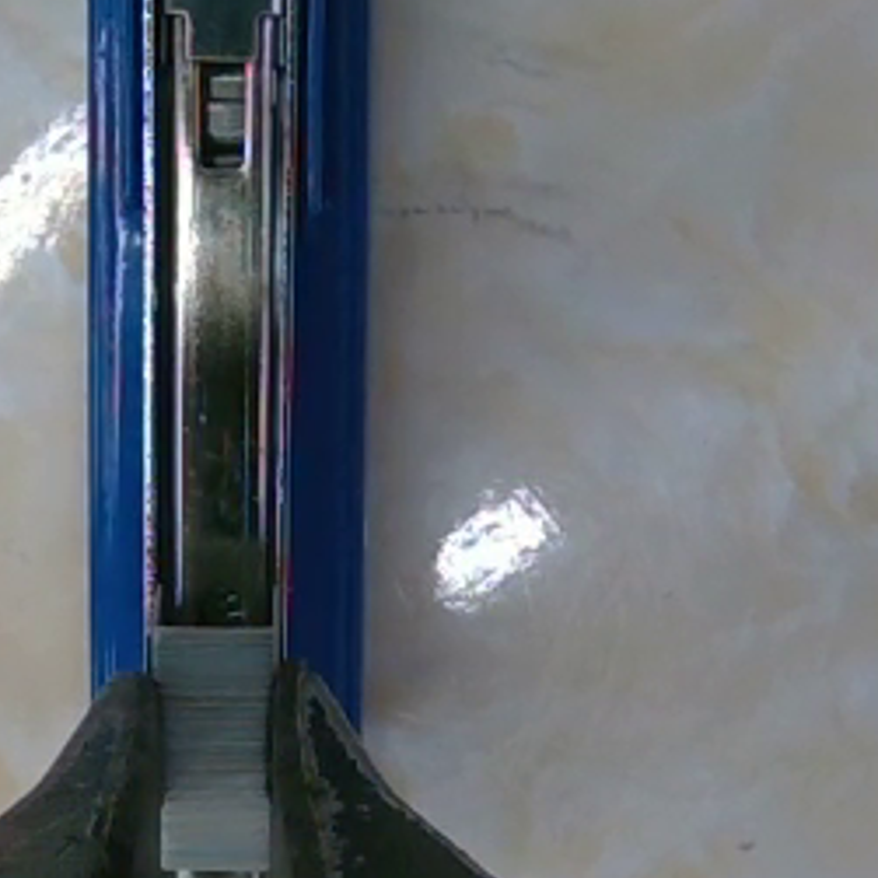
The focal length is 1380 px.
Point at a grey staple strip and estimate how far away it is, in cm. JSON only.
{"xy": [215, 676], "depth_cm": 14.4}
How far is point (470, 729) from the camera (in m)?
0.19
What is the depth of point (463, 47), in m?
0.16
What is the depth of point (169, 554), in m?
0.15
